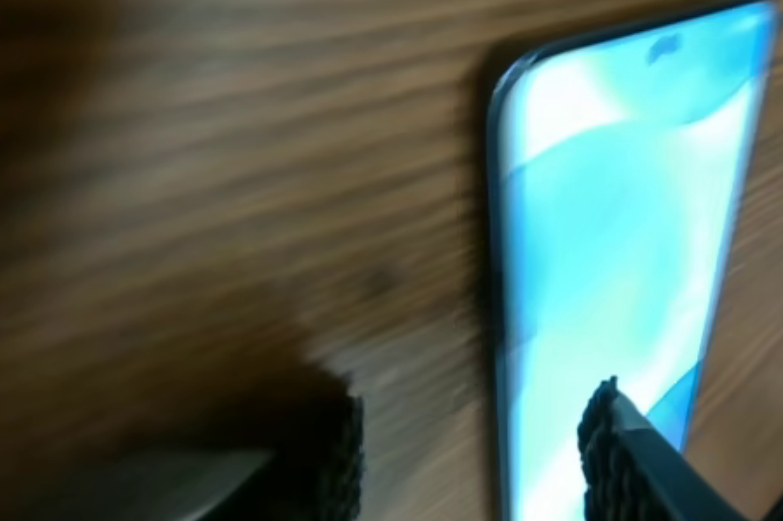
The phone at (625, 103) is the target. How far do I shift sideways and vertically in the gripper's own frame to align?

right 0.031 m; up 0.047 m

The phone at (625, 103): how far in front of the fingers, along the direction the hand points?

about 0.030 m

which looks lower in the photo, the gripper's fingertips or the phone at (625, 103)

the gripper's fingertips

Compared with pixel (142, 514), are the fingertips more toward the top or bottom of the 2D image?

top

